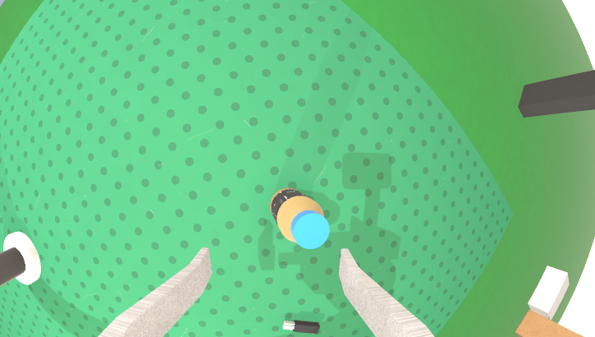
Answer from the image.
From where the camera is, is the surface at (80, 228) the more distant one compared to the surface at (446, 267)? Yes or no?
No.
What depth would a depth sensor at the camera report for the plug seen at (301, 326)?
Its depth is about 12.5 inches.
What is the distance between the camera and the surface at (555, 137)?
Somewhere near 56.0 inches.
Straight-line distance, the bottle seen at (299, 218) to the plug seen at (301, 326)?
The distance is about 8.6 inches.
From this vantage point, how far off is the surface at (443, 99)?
Roughly 43.9 inches from the viewpoint.
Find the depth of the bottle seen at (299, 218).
About 7.9 inches.
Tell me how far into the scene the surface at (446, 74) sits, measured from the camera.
Around 44.0 inches.
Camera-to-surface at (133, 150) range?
11.0 inches, roughly.
